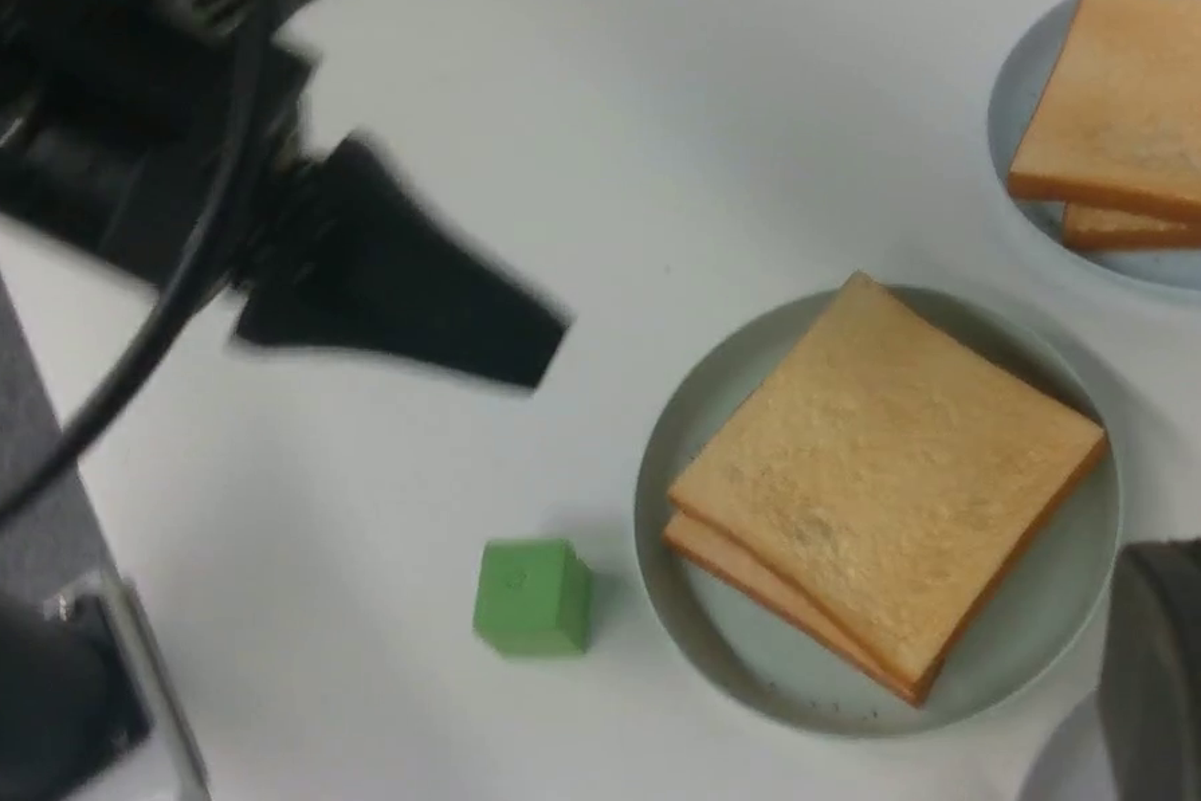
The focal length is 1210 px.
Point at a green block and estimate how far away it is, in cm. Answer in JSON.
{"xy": [533, 581], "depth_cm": 46.4}
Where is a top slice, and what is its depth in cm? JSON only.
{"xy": [1184, 118], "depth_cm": 50.3}
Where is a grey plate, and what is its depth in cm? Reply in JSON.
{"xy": [748, 651], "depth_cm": 46.4}
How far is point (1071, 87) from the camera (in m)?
0.523
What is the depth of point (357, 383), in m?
0.578
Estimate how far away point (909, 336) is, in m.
0.465
